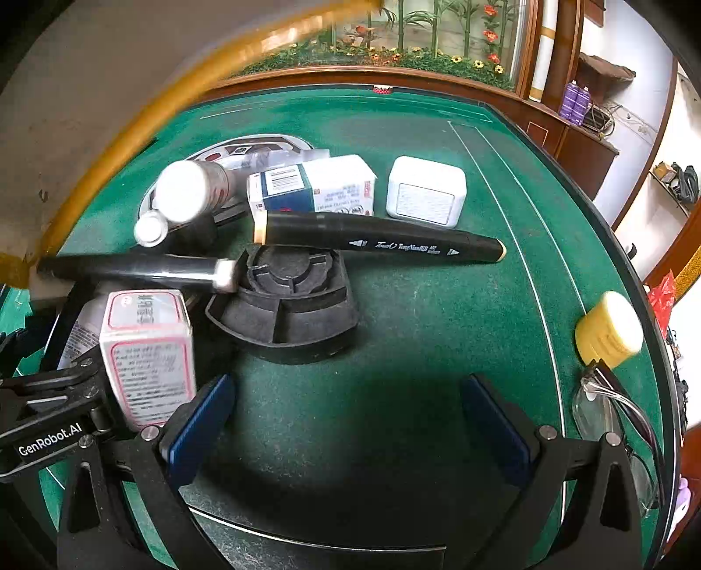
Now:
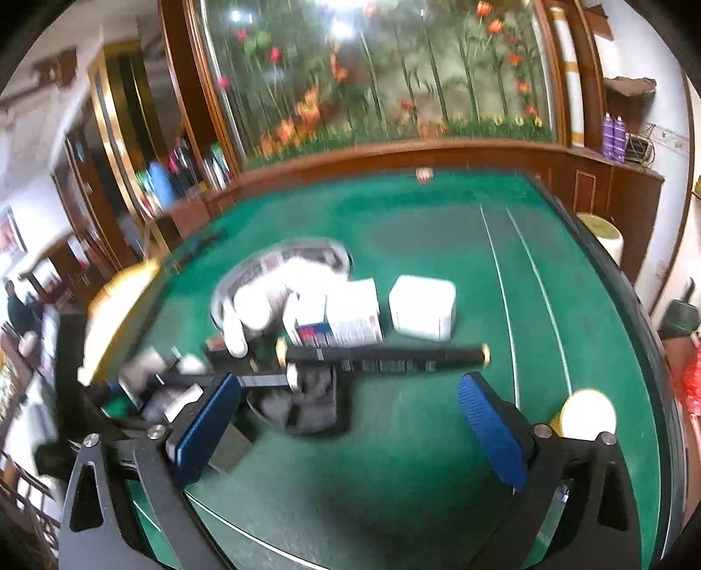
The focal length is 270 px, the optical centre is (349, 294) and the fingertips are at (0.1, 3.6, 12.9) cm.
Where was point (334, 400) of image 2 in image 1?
[346, 290]
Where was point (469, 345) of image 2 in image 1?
[482, 235]
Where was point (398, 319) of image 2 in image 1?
[398, 197]
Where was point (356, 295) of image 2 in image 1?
[342, 166]
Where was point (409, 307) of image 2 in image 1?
[416, 182]
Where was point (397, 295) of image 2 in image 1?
[397, 172]
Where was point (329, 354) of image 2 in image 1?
[334, 223]
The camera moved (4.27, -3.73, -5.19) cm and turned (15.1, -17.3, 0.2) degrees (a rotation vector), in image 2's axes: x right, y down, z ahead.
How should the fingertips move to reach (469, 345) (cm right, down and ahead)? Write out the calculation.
Match in image 1: (482, 235)
Lens distortion: noticeable, but triangulation still works here
Without the rotation = (482, 235) rotated by (-15.1, 17.3, -0.2) degrees = (600, 302)
Shift in x = 600 - 469 = 131 px
Pixels from centre = 600 - 349 = 251 px
Depth = (focal length * move right - pixels from centre * move ahead) / shift = (270 * 4.27 - 251 * (-5.19)) / 131 = (1152.9 - (-1302.69)) / 131 = 2455.59 / 131 = 18.7 cm
Right of the camera: about 9.1 cm
Down from the camera: about 3.8 cm
From the fingertips = (right, down, depth) - fingertips = (9.1, 3.8, 18.7) - (0.1, 3.6, 12.9) = (9.0, 0.2, 5.8) cm
Is that point where the fingertips would close? no
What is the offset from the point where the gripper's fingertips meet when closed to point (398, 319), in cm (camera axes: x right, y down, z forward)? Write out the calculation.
Match in image 1: (398, 197)
Lens distortion: small
Without the rotation = (398, 197) rotated by (-15.1, 17.3, -0.2) degrees = (484, 266)
Shift in x = 484 - 398 = 86 px
Pixels from centre = 484 - 349 = 135 px
Depth = (focal length * move right - pixels from centre * move ahead) / shift = (270 * 4.27 - 135 * (-5.19)) / 86 = (1152.9 - (-700.65)) / 86 = 1853.55 / 86 = 21.6 cm
Right of the camera = (x - centre x) * depth / focal length = (398 - 349) * 21.6 / 270 = 3.9 cm
Down from the camera = (y - centre y) * depth / focal length = (319 - 294) * 21.6 / 270 = 2.0 cm
From the fingertips = (right, down, depth) - fingertips = (3.9, 2.0, 21.6) - (0.1, 3.6, 12.9) = (3.8, -1.6, 8.7) cm
Is that point where the fingertips would close? no
